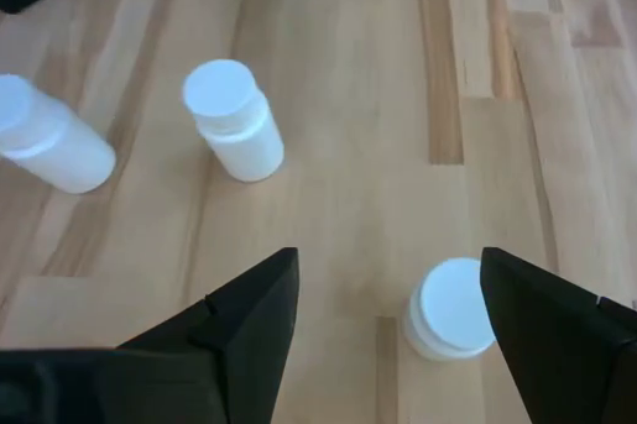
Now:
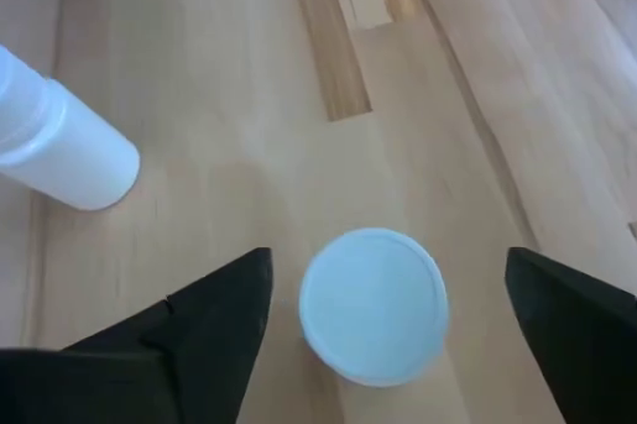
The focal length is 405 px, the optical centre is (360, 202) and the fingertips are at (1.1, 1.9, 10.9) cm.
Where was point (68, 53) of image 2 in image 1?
[240, 53]
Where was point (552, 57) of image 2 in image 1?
[608, 161]
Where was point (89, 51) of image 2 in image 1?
[257, 56]
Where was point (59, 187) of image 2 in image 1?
[236, 162]
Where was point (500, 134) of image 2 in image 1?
[555, 212]
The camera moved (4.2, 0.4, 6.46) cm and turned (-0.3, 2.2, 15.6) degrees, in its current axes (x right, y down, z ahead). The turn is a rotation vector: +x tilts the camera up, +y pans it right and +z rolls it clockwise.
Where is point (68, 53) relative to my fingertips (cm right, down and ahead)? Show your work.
In image 1: (240, 53)
Lens distortion: small
With the camera's turn undone = (240, 53) rotated by (0.3, -2.2, -15.6) degrees = (186, 89)
Parallax in x = 186 - 68 = 118 px
Pixels from centre = 186 - 360 = -174 px
Depth = (focal length * move right - pixels from centre * move ahead) / parallax = (405 * 4.2 - (-174) * 6.46) / 118 = (1701 - (-1124.04)) / 118 = 2825.04 / 118 = 23.9 cm
Right of the camera: about -17.5 cm
Down from the camera: about -8.9 cm
From the fingertips = (right, down, depth) - fingertips = (-17.5, -8.9, 23.9) - (1.1, 1.9, 10.9) = (-18.6, -10.8, 13.0) cm
Between the fingers? no
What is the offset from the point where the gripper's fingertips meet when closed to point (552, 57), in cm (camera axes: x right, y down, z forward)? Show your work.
In image 1: (608, 161)
Lens distortion: small
With the camera's turn undone = (608, 161) rotated by (0.3, -2.2, -15.6) degrees = (568, 98)
Parallax in y = 98 - 57 = 41 px
Pixels from centre = 98 - 202 = -104 px
Depth = (focal length * move down - pixels from centre * move ahead) / parallax = (405 * 0.4 - (-104) * 6.46) / 41 = (162 - (-671.84)) / 41 = 833.84 / 41 = 20.3 cm
Right of the camera = (x - centre x) * depth / focal length = (552 - 360) * 20.3 / 405 = 9.6 cm
Down from the camera = (y - centre y) * depth / focal length = (57 - 202) * 20.3 / 405 = -7.3 cm
From the fingertips = (right, down, depth) - fingertips = (9.6, -7.3, 20.3) - (1.1, 1.9, 10.9) = (8.5, -9.2, 9.4) cm
Between the fingers? no
